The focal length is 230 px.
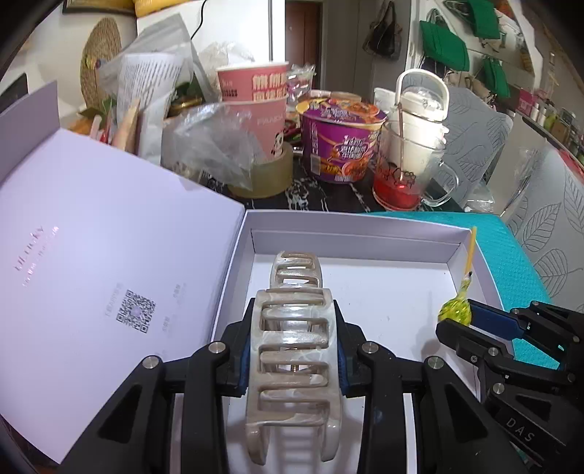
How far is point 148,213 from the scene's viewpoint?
0.126 m

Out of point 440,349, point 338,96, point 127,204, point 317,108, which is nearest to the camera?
point 127,204

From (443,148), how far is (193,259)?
28.8 cm

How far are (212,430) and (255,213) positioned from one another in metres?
0.160

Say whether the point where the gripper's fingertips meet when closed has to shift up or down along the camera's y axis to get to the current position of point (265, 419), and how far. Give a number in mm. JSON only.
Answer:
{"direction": "down", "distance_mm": 23}

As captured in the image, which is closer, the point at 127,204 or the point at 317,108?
the point at 127,204

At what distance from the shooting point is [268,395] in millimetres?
65

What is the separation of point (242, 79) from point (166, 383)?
25.7cm

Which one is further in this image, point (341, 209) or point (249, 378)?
point (341, 209)

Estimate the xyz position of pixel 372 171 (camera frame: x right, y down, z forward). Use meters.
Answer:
(0.138, -0.129, 0.349)

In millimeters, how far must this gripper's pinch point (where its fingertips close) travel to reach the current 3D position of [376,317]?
91

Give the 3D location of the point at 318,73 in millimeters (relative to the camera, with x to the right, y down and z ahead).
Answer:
(432, -2759, 2762)

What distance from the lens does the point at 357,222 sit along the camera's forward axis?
0.183 meters

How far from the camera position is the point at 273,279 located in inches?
5.04

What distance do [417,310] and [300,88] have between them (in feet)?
1.881

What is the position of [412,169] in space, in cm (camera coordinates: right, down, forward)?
(14.4, -9.1, 22.6)

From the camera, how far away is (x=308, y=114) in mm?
261

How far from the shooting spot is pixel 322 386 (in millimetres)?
65

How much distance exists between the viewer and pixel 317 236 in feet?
0.640

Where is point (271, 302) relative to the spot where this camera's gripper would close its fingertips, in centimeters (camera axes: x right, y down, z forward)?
(-0.8, -1.1, -3.7)

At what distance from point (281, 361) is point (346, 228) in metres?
0.137

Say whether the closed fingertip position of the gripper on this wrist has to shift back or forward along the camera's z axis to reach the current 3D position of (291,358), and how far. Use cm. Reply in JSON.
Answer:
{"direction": "back", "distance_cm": 5.6}

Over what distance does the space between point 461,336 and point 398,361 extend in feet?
0.237

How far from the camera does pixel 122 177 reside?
125 mm

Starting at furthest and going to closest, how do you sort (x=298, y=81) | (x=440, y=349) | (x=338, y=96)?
(x=338, y=96) > (x=298, y=81) > (x=440, y=349)

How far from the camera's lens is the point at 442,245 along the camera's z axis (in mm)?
191

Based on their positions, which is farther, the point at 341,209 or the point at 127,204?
the point at 341,209
